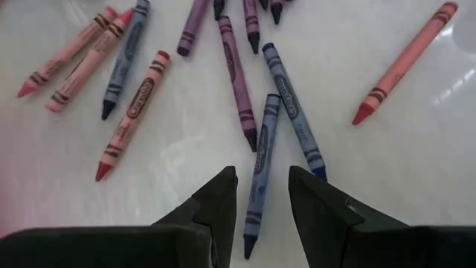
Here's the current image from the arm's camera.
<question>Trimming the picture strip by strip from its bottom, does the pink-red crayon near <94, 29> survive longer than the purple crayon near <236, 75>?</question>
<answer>Yes.</answer>
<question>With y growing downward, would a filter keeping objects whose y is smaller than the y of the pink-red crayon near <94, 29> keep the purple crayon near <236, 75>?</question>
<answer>No.</answer>
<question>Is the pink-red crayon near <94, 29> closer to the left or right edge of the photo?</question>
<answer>Left.</answer>
